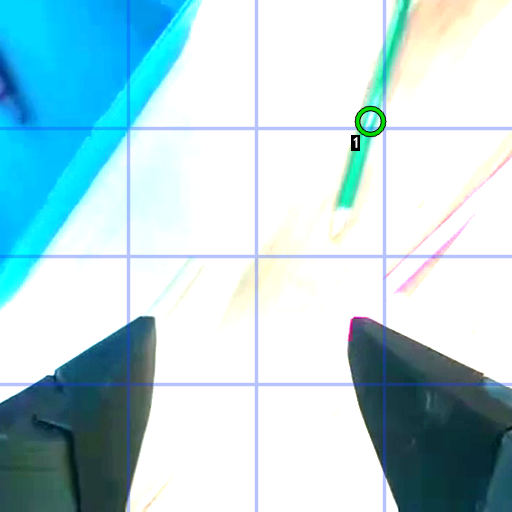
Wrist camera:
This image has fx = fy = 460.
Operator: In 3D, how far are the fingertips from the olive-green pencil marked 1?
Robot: Approximately 152 millimeters
